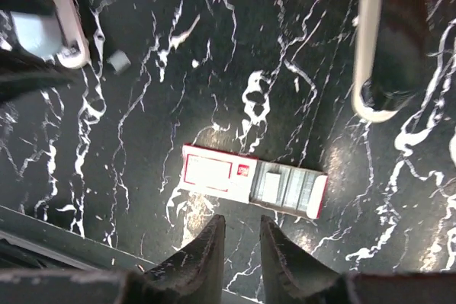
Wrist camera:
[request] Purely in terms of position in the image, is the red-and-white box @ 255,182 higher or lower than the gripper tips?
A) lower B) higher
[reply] B
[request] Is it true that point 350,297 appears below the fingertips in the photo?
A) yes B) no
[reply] A
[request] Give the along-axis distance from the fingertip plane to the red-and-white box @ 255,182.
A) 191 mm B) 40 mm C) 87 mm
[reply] C
